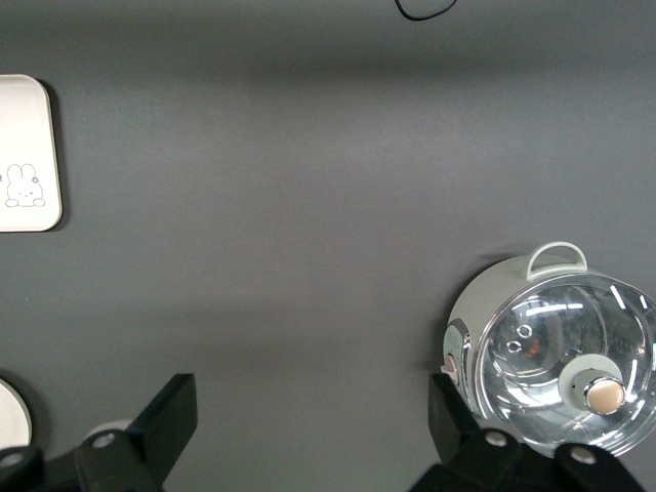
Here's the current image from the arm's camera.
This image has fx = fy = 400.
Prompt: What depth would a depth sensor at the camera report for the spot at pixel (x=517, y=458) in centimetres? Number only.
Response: 9.7

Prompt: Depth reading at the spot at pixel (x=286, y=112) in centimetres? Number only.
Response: 56.3

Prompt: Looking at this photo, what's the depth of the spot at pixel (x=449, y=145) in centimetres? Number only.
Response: 56.4

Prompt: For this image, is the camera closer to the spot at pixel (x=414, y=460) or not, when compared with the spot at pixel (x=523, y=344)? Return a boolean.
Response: false

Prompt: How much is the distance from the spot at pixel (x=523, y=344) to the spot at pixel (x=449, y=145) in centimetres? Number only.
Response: 28.8

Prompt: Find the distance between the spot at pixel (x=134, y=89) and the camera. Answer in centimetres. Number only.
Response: 56.3

